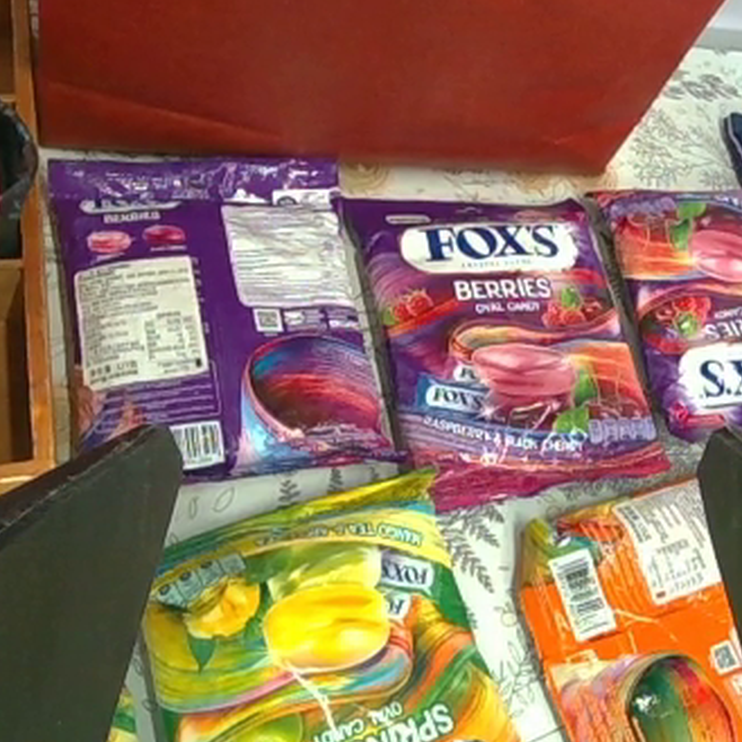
| forward distance from the jaw tips along the gripper's pointing direction to the orange packet (m) | 0.06 |
| the orange packet sideways distance from gripper (m; positive means right) | 0.08 |
| left or right from the jaws to the green bag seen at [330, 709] | left |
